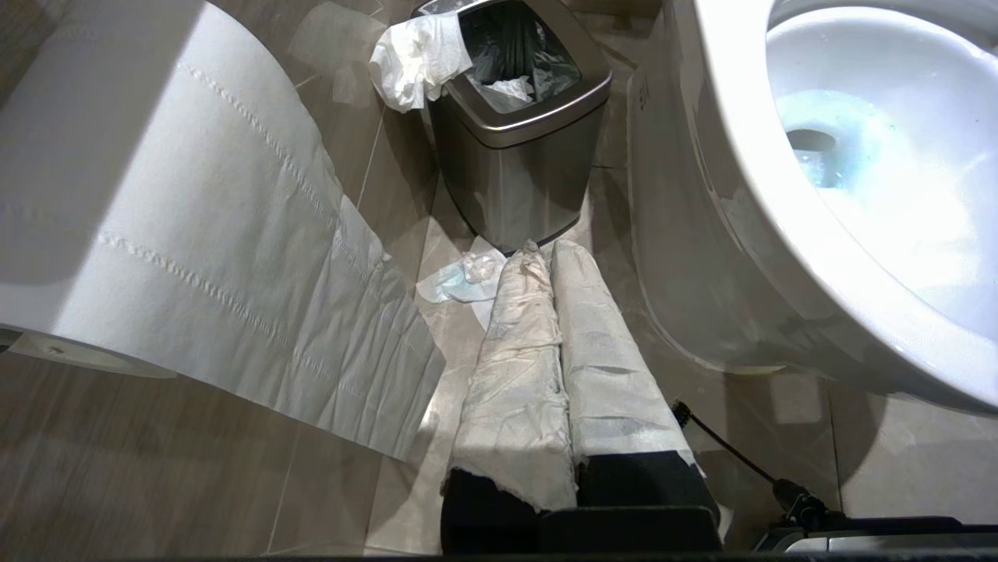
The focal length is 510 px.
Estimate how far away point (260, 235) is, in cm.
16.8
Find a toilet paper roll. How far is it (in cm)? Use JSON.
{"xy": [196, 260], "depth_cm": 14.0}
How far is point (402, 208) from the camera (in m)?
0.684
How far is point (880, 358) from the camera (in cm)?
32.7
